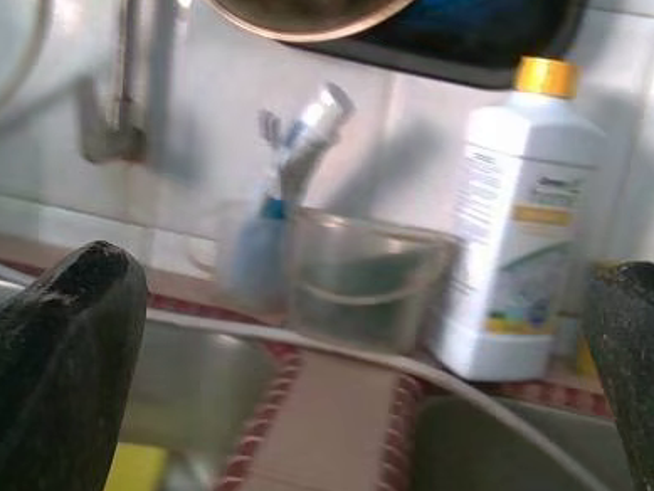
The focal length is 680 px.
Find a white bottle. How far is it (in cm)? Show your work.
Pixel: (530, 145)
Edge pixels: (474, 378), (553, 60)
Size in the image = √((553 - 474)² + (378 - 60)²) = 328 px
Actual size ≈ 22.8 cm
Depth = focal length × actual size / size in the image = 680 × 22.8 / 328 = 47.3 cm
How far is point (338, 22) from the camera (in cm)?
49.6
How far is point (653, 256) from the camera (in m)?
0.540
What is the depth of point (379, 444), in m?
0.381
